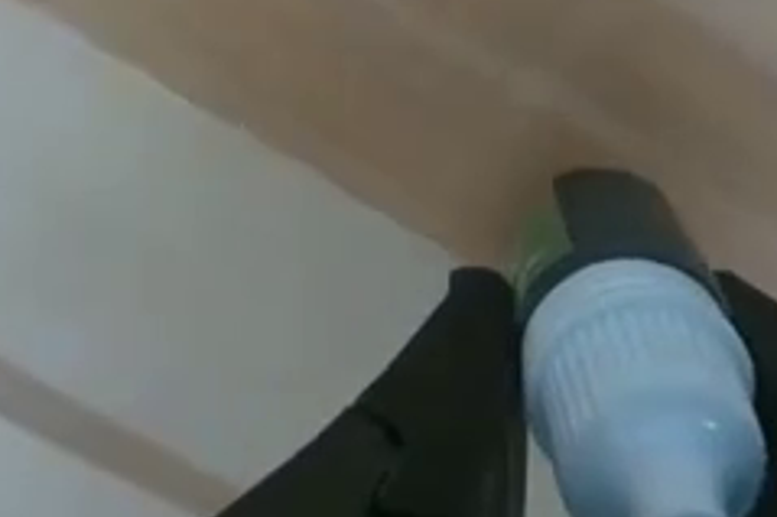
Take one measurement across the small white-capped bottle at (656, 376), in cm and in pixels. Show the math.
True span ≈ 1.7 cm
Opposite edges: (529, 399), (750, 360)
Span in the image = √((750 - 529)² + (399 - 360)²) = 224 px
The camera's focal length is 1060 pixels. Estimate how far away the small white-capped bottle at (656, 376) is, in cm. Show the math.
Distance from the camera = focal length · true span / span in the image = 1060 · 1.7 / 224 = 8.0 cm
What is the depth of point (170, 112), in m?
0.113
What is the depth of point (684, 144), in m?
0.118
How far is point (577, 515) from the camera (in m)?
0.078
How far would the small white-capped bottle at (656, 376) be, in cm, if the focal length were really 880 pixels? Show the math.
Distance from the camera = focal length · true span / span in the image = 880 · 1.7 / 224 = 6.7 cm
